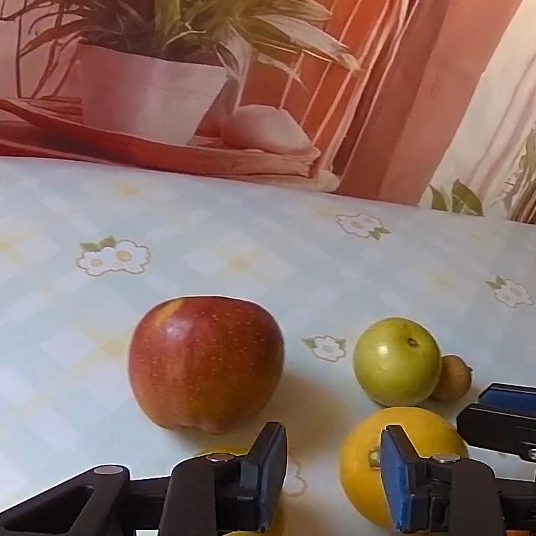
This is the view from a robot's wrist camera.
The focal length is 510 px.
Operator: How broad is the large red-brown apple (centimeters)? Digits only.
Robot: 6.6
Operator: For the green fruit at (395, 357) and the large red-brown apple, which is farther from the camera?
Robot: green fruit
